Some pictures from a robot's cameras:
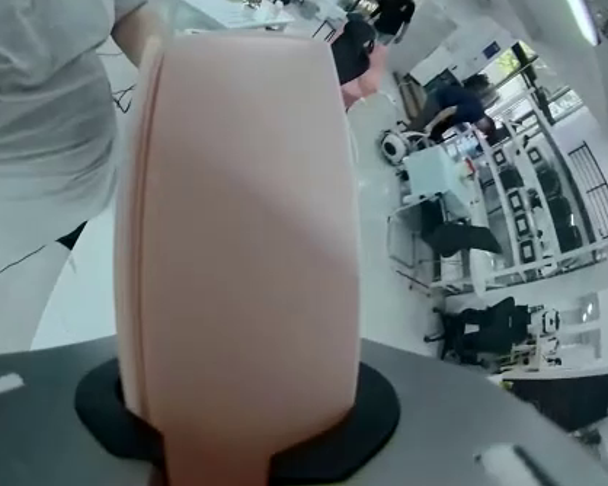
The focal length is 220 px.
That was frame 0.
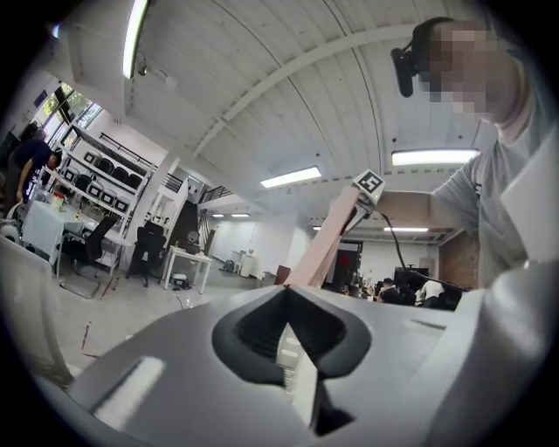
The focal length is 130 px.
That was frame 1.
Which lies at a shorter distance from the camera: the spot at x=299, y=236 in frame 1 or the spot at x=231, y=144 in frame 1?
Should be the spot at x=231, y=144 in frame 1.
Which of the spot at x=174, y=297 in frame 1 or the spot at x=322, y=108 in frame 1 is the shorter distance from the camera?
The spot at x=322, y=108 in frame 1, by the look of it.
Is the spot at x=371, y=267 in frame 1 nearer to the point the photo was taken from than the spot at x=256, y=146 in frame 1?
Nope
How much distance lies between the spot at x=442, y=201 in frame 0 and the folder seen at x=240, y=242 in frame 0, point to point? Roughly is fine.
roughly 239cm
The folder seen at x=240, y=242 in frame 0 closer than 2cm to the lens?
Nope
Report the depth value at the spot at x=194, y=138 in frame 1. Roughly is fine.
It's roughly 213cm from the lens.
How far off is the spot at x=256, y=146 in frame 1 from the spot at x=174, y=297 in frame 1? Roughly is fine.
Looks like 307cm.
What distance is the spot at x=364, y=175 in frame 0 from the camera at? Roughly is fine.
242cm, roughly.
